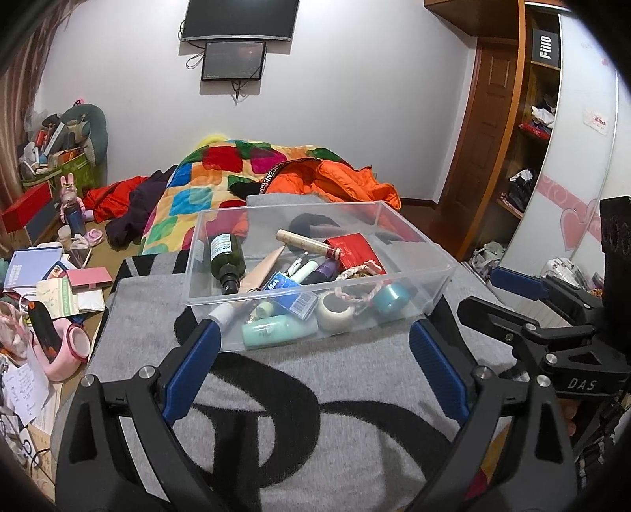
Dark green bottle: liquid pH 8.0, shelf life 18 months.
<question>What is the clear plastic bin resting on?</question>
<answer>The bin is on a grey cloth with black markings.</answer>
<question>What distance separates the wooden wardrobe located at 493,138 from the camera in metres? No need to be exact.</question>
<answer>1.51 m</answer>
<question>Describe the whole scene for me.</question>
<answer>A clear plastic bin full of bottles, tubes and other small items sits on a grey cloth with black markings, with black and blue gripper jaws on either side of it. Behind it are a colourful patchwork cover and an orange garment, and clutter is piled along the left side. Two dark screens hang on the pale back wall, and a wardrobe with open shelves stands on the right.</answer>
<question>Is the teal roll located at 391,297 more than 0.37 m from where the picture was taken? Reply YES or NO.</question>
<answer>NO</answer>
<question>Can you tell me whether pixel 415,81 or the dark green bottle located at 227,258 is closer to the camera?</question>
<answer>The dark green bottle located at 227,258</answer>
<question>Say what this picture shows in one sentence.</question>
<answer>It shows a gripper reaching toward a see-through container of toiletry-like items in a cluttered room.</answer>
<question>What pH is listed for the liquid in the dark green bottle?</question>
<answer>pH 8.0</answer>
